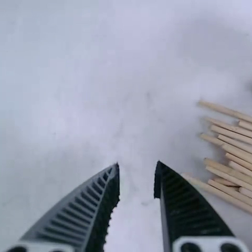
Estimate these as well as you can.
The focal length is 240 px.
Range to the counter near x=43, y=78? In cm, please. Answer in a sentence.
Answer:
The distance between the lens and the counter near x=43, y=78 is 23.0 cm.
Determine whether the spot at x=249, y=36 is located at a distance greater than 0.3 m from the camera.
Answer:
no
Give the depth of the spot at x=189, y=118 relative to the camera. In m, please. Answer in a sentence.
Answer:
The spot at x=189, y=118 appears at a camera distance of 0.212 m.
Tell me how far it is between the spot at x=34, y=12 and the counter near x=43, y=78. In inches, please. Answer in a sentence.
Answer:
Going straight from the spot at x=34, y=12 to the counter near x=43, y=78 covers 3.1 in.
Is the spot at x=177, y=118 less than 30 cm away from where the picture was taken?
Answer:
yes
